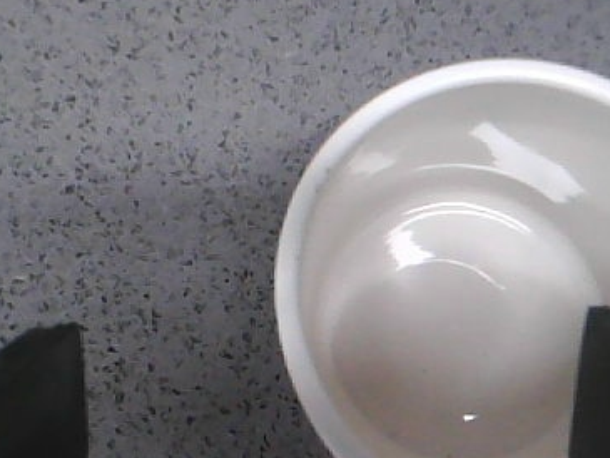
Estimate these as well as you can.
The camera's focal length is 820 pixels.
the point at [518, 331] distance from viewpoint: 23.8 cm
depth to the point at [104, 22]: 26.4 cm
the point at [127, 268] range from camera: 24.6 cm
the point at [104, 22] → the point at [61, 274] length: 8.2 cm
